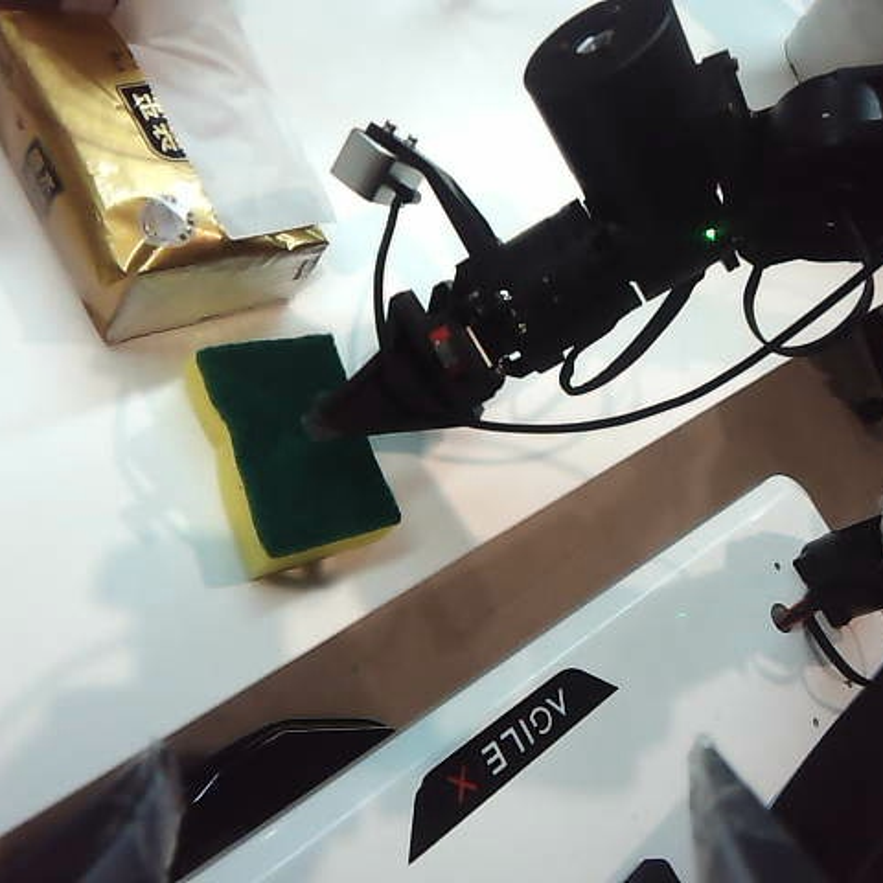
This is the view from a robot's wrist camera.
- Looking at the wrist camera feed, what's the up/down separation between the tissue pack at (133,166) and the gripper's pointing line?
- Up 1.0 cm
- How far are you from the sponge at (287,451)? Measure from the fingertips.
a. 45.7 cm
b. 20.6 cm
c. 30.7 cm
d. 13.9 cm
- c
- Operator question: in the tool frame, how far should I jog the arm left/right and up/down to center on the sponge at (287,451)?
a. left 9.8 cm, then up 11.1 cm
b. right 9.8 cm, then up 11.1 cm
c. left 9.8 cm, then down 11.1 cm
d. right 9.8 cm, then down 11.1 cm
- c
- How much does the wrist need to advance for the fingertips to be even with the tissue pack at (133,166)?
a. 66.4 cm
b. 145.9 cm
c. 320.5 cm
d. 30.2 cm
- d
